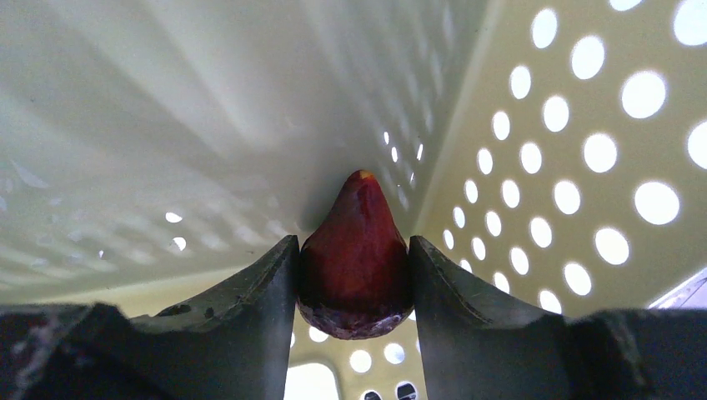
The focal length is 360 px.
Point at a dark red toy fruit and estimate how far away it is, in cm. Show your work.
Position in the image: (358, 226)
Edges: (341, 190), (360, 338)
Span in pixels = √((360 - 341)² + (338 - 190)²) = 149 px
Real span ≈ 5.5 cm
Distance = focal length × real span / span in pixels = 360 × 5.5 / 149 = 13.3 cm
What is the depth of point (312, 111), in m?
0.115
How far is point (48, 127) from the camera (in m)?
0.097
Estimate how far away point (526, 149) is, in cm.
10.7
